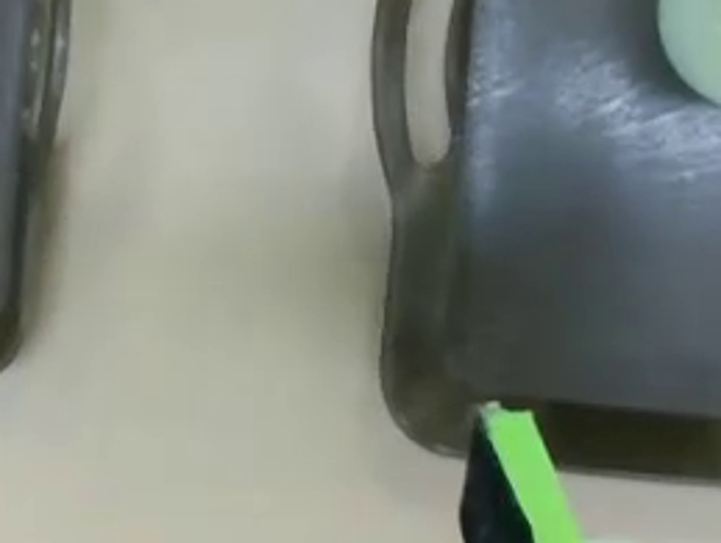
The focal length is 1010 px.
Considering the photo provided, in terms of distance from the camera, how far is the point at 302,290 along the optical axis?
393mm

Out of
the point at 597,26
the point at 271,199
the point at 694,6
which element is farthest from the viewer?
the point at 271,199

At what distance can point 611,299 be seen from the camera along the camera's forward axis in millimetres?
374

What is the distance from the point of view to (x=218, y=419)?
1.340 feet

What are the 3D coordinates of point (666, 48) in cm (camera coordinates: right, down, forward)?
(11.1, -7.6, 34.7)

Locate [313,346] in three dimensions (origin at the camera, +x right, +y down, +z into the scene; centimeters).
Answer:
(-1.8, 2.9, 39.7)

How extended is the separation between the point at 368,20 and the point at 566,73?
7.6 centimetres

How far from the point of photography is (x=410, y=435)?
36.9 centimetres

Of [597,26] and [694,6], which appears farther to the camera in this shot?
[597,26]

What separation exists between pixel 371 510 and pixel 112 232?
0.506 feet

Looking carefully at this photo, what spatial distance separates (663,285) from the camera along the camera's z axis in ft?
1.22

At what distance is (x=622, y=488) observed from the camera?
0.39 meters

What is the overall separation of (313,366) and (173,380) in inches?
2.29

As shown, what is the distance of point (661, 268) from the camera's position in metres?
0.37

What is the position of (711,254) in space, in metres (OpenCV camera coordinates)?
(0.131, -0.004, 0.366)

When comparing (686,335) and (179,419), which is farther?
(179,419)

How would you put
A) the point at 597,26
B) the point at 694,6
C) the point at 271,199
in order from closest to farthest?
the point at 694,6 → the point at 597,26 → the point at 271,199

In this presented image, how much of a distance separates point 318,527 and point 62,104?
0.20 metres

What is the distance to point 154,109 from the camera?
38.6 centimetres

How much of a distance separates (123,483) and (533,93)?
0.23 m

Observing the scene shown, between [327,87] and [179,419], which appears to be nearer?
[327,87]

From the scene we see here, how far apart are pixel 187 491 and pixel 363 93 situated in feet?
0.59

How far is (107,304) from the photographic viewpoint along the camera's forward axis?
40.5 centimetres
